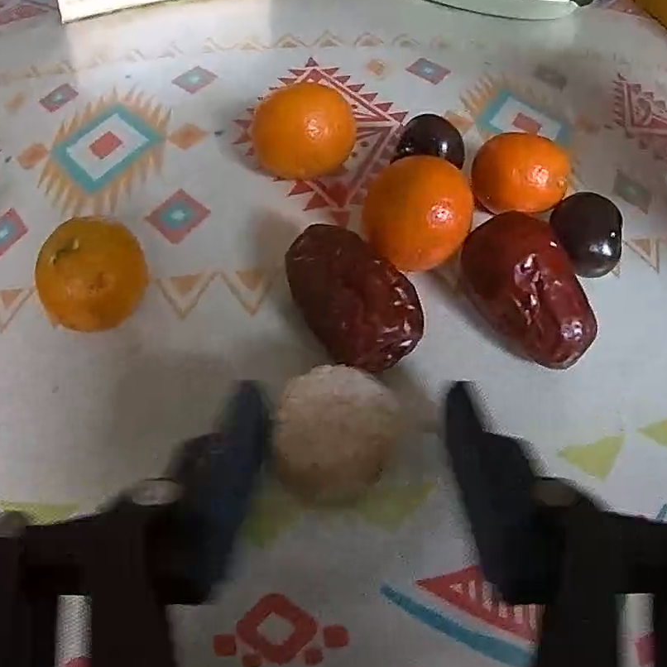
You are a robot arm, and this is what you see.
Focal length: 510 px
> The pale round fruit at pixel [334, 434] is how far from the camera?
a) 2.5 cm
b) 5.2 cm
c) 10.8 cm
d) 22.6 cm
c
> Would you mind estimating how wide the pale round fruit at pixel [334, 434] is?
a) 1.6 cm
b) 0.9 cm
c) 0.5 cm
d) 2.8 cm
d
